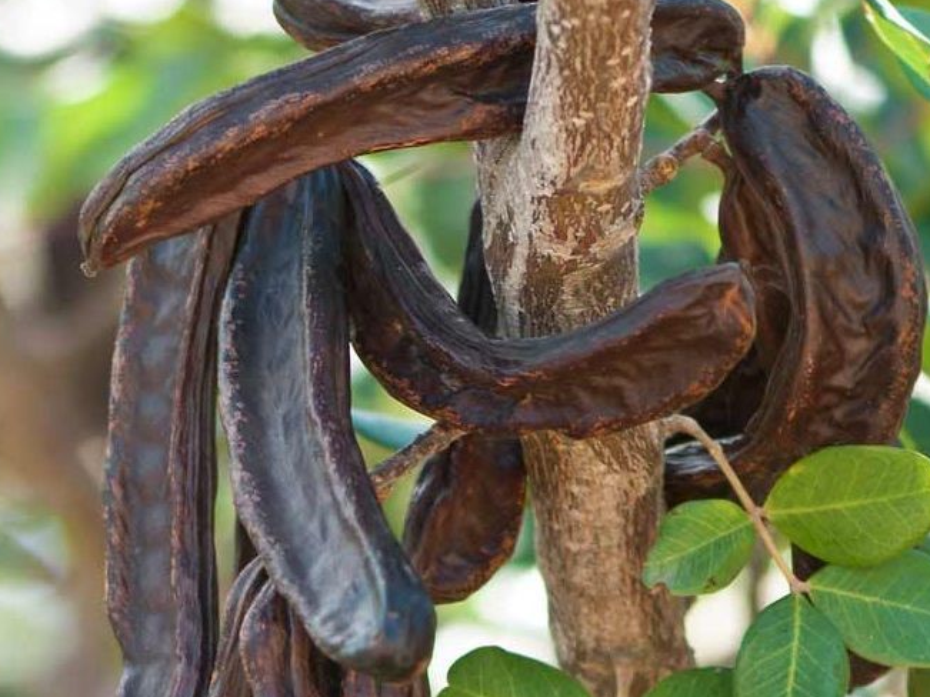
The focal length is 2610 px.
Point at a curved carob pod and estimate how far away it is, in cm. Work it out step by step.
Position in the image: (366, 114)
Opposite edges: (86, 200), (726, 6)
Span in pixels = √((726 − 86)² + (200 − 6)²) = 669 px
True span ≈ 14.3 cm
Depth = focal length × true span ÷ span in pixels = 2610 × 14.3 ÷ 669 = 55.8 cm
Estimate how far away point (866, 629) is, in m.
0.601
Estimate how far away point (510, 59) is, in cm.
56.5
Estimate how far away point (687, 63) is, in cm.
58.6
